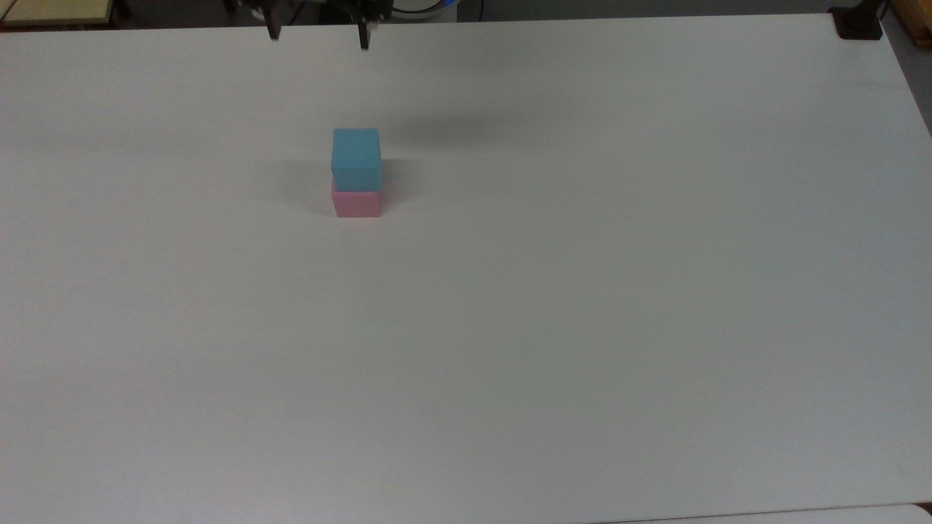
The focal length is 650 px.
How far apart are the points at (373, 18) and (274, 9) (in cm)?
10.5
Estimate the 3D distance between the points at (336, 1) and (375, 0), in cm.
3.6
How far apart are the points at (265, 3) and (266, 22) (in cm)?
2.6
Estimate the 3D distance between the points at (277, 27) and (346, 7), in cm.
9.9
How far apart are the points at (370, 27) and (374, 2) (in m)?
0.038
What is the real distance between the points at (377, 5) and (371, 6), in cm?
2.1
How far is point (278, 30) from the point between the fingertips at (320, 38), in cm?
4.3
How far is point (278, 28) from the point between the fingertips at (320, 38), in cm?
4.4
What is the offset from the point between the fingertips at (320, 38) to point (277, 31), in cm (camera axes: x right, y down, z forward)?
-4.3, -0.6, -0.5
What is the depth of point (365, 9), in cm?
62.8
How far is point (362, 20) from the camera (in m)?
0.627
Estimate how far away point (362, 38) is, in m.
0.652
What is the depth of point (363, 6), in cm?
63.0
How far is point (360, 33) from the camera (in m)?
0.647
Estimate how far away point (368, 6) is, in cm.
62.9
